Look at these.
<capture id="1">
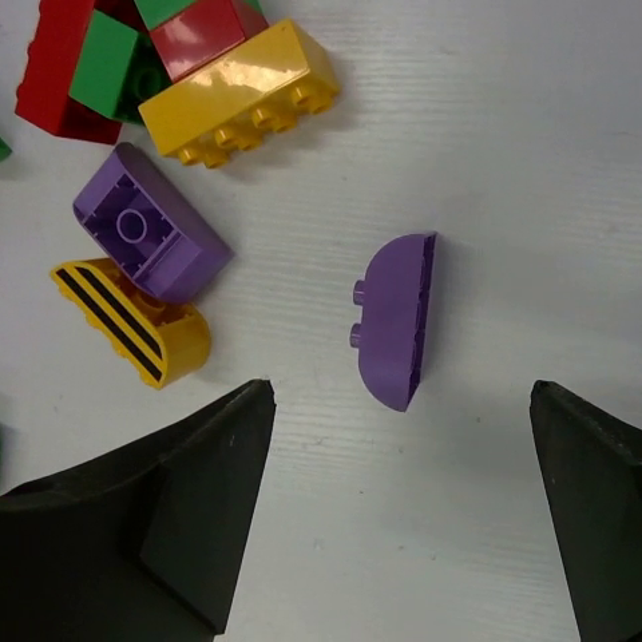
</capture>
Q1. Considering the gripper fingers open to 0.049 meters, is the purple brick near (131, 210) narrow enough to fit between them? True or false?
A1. true

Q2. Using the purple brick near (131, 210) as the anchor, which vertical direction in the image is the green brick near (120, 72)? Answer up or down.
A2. up

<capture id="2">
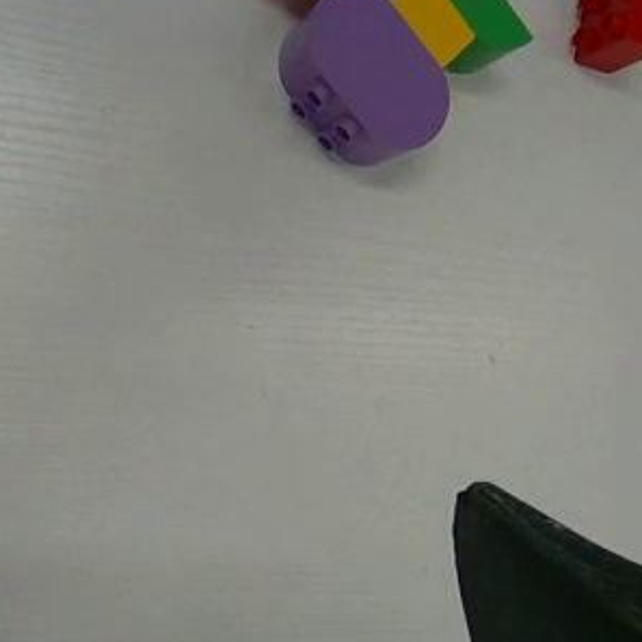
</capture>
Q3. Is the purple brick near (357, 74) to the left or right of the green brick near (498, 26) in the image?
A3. left

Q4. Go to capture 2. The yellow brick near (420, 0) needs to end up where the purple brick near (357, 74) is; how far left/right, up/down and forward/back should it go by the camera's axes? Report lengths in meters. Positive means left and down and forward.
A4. +0.023, +0.029, -0.005

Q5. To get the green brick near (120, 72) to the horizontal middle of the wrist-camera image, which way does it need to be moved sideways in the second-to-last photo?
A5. right

